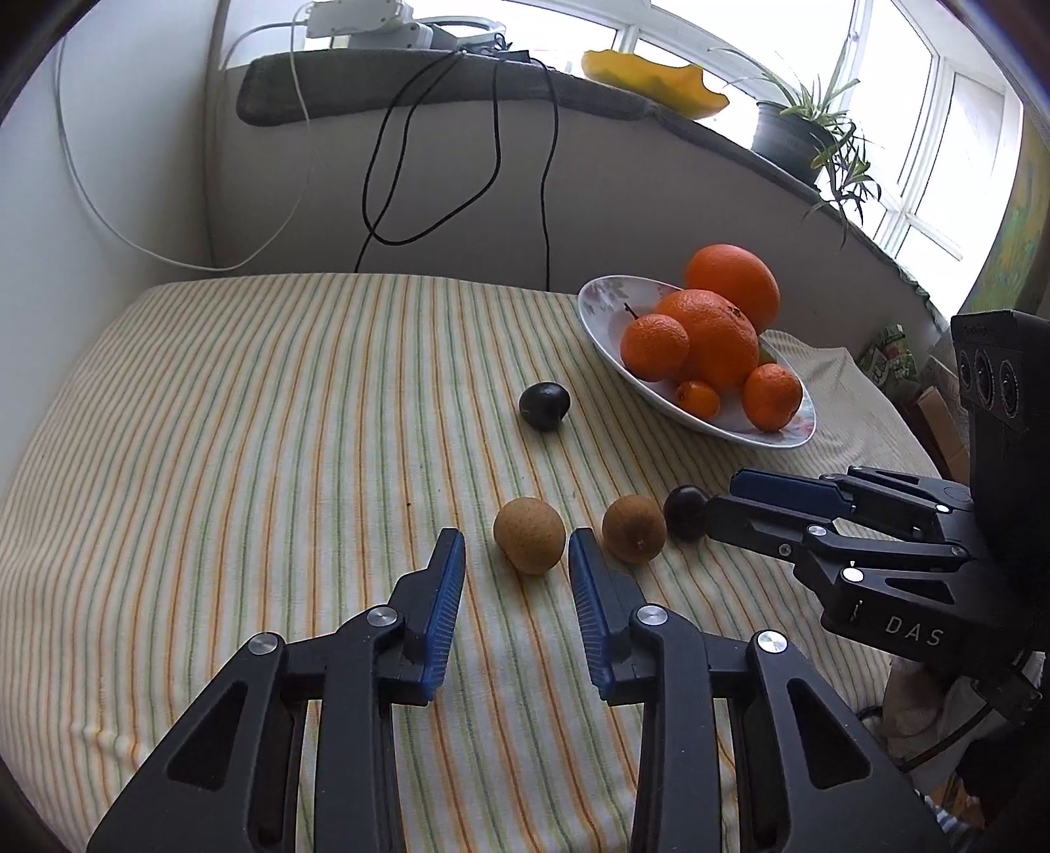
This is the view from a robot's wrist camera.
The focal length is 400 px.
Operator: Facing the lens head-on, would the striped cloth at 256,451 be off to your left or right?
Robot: Right.
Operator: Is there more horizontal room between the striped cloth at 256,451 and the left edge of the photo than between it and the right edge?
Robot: No.
